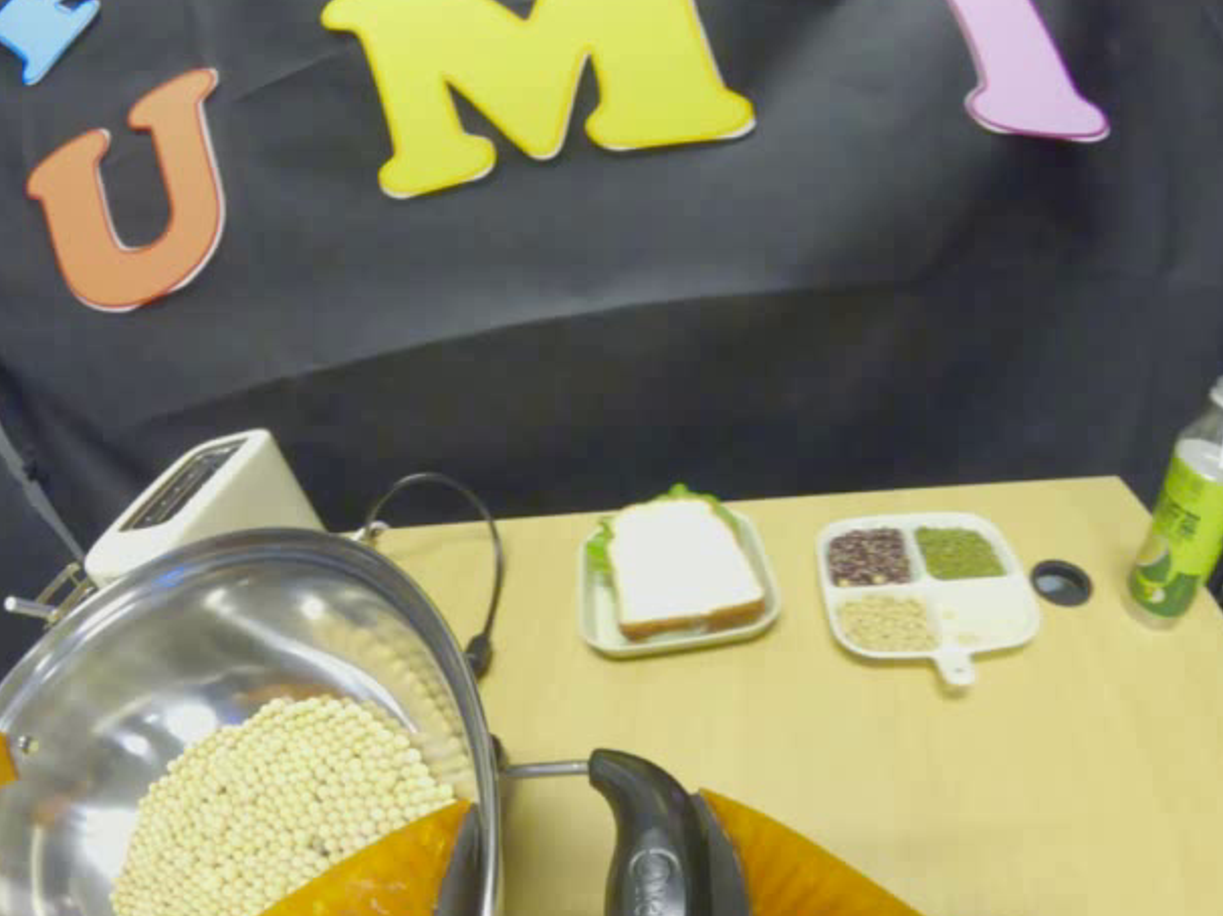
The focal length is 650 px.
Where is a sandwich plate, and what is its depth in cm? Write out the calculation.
Position in the image: (679, 576)
Endpoints: (579, 583), (763, 556)
Size in the image = sqrt((763 - 579)**2 + (583 - 556)**2) = 186 px
Real size ~ 14.9 cm
Depth = focal length * real size / size in the image = 650 * 14.9 / 186 = 52.1 cm
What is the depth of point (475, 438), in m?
0.711
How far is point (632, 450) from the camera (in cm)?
70.6
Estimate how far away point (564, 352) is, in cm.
63.7
